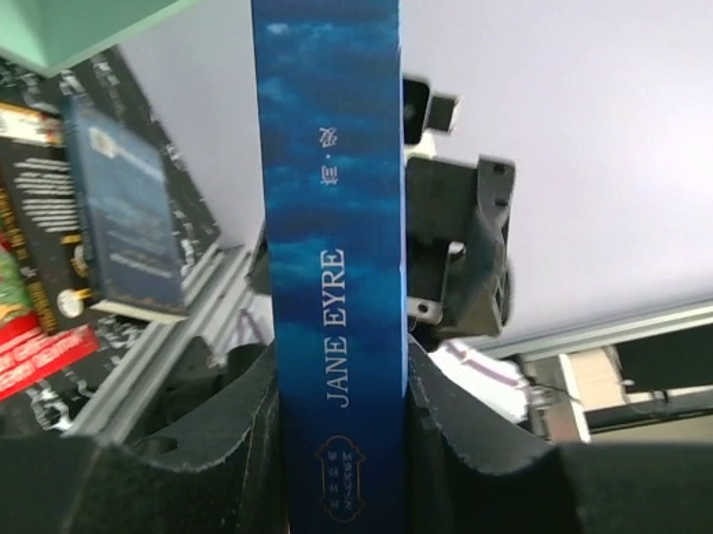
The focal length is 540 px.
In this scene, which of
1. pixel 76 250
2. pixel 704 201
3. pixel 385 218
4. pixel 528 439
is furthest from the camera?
pixel 704 201

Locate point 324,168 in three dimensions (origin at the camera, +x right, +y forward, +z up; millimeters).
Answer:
(-5, 92, 17)

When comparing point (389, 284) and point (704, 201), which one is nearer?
point (389, 284)

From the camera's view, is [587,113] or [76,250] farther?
[587,113]

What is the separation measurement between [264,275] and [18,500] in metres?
0.21

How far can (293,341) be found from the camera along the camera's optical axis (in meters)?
0.10

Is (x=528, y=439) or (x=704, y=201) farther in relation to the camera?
(x=704, y=201)

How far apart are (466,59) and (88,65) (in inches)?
17.20

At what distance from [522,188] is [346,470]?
672 millimetres

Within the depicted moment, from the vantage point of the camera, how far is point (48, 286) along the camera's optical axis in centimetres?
42.1

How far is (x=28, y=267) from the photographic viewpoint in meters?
0.42

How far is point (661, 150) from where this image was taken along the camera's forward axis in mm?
671

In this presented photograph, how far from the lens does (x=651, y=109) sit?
646mm

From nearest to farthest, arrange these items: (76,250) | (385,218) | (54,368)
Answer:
1. (385,218)
2. (54,368)
3. (76,250)

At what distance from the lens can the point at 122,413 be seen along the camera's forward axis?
0.51 metres

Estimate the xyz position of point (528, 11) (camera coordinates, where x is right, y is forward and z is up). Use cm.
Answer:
(19.7, 61.1, 29.3)

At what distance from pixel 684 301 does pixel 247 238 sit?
652mm

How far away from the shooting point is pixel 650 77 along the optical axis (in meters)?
0.63

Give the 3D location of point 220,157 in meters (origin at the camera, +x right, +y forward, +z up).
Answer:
(-0.189, 0.745, 0.153)

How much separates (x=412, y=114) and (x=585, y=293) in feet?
1.87

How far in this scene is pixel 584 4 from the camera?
1.964 ft

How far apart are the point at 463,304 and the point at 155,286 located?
0.40 meters

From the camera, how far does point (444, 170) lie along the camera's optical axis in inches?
12.10
